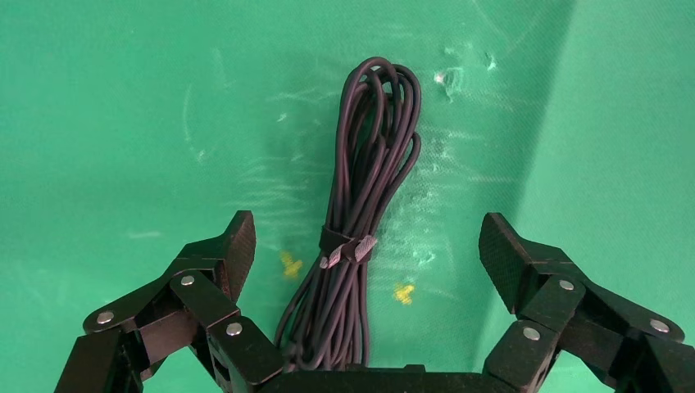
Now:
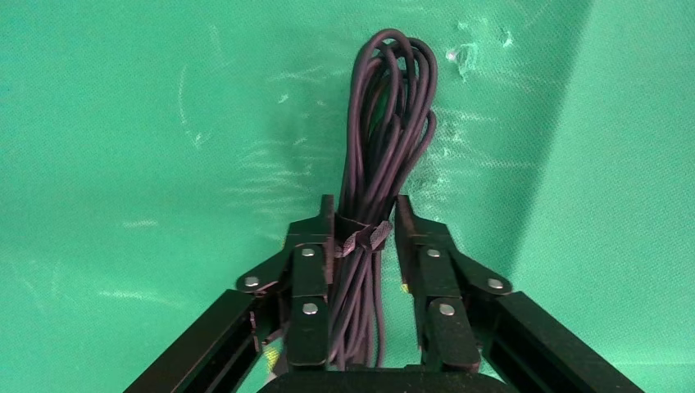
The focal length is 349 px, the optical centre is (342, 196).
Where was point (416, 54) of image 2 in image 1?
[401, 79]
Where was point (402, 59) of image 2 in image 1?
[388, 84]
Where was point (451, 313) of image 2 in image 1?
on the gripper
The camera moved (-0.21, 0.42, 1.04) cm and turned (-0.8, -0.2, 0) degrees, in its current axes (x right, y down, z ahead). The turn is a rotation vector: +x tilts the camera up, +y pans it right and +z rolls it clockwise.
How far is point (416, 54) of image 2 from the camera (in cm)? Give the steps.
Same point in image 1: (401, 79)
Lens distortion: small
Without the rotation = (401, 79) rotated by (0.8, 0.2, 0) degrees = (403, 73)
Disparity in y = 73 − 54 = 19 px
Pixels from centre = 73 − 196 = -123 px
Depth = (focal length × move down − pixels from centre × move ahead) ÷ disparity = (349 × 0.42 − (-123) × 1.04) ÷ 19 = (146.58 − (-127.92)) ÷ 19 = 274.5 ÷ 19 = 14.4 cm
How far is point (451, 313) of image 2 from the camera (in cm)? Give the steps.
Same point in image 1: it moves with the camera, so can't triangulate
Depth by eye ≈ 9.1 cm
